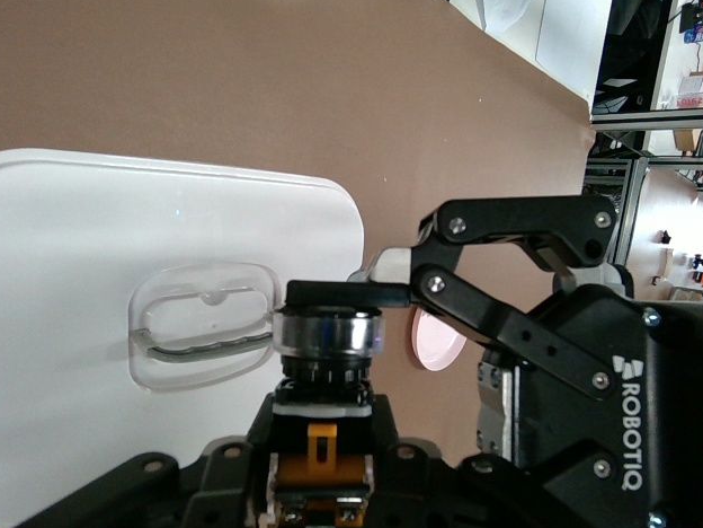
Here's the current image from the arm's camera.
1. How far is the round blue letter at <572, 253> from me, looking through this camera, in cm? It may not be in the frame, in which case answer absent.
absent
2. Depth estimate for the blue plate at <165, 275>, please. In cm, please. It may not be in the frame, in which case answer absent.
absent
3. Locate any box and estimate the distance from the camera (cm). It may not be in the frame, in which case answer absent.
<91, 276>, 27.1 centimetres
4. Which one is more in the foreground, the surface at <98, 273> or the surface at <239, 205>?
the surface at <98, 273>
